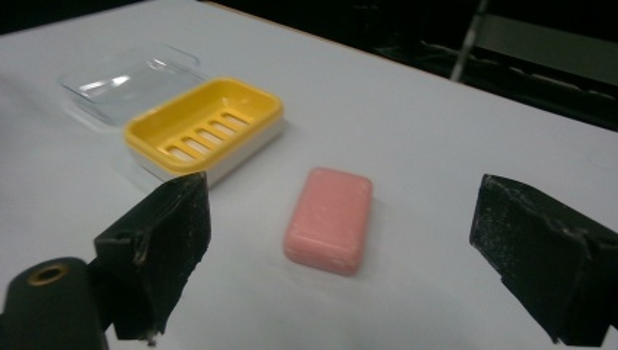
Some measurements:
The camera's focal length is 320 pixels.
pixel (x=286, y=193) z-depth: 27.4 cm
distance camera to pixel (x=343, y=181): 24.4 cm
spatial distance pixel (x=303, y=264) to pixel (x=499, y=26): 172.4 cm
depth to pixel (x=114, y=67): 41.7 cm
